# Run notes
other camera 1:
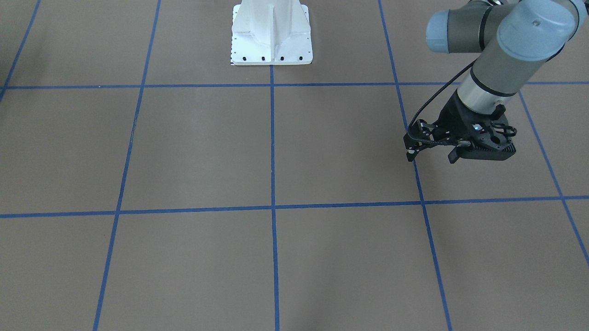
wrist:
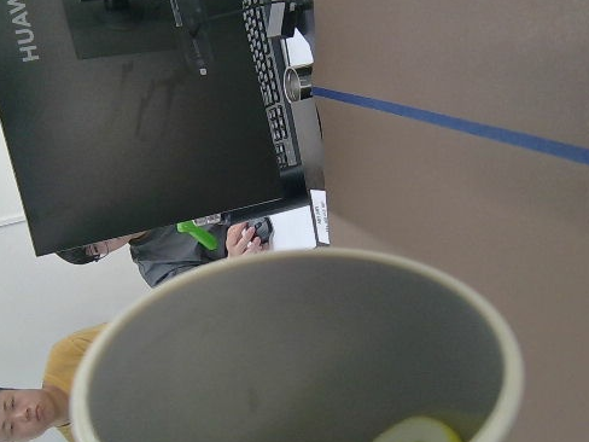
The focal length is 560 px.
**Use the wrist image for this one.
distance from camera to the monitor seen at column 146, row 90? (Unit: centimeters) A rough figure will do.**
67

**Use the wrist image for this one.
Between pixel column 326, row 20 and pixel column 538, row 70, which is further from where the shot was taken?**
pixel column 326, row 20

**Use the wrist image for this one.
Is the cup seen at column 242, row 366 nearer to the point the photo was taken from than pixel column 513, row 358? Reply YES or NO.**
NO

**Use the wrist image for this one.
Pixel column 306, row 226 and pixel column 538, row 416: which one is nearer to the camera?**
pixel column 538, row 416

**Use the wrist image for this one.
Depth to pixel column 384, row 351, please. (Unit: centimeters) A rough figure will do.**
14

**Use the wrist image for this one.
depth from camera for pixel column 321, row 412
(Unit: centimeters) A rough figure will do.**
15

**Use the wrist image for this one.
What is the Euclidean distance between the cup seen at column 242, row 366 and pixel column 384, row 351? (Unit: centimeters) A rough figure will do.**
4

